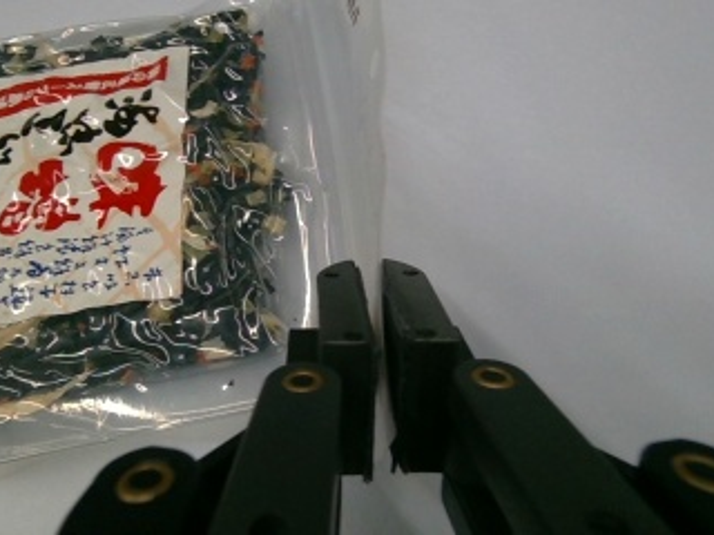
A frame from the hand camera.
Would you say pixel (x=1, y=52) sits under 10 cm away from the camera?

No

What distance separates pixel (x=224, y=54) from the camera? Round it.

Close to 15 cm.

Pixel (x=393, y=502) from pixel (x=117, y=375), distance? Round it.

It's about 6 cm.

